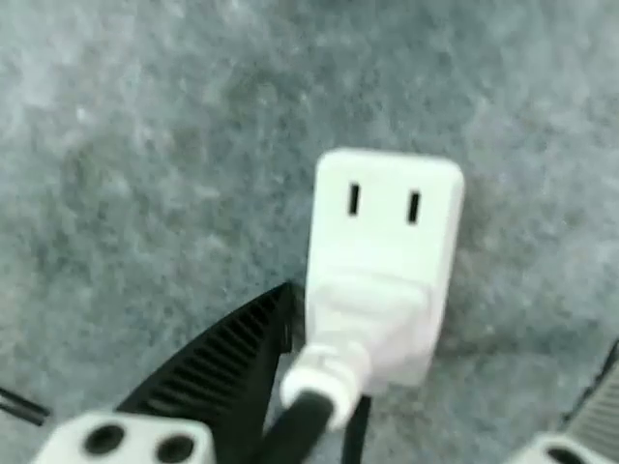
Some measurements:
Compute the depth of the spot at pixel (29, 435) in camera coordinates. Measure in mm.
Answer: 140 mm
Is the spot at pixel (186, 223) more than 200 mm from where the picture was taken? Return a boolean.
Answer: false
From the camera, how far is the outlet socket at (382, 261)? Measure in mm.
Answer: 99 mm
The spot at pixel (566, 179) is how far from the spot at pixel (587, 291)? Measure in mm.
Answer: 29 mm
